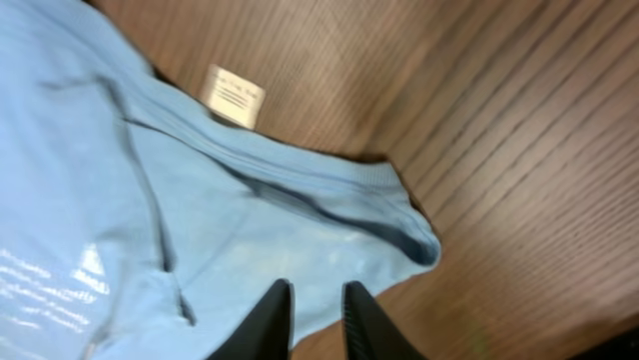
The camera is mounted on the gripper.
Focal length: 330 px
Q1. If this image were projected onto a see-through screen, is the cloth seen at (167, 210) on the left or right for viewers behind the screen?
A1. Right.

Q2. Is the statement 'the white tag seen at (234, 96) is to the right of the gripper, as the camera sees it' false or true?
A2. False.

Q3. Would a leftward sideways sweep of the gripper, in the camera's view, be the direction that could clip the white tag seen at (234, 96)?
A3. Yes.

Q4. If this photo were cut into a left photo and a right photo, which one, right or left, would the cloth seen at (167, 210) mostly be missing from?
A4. Right.

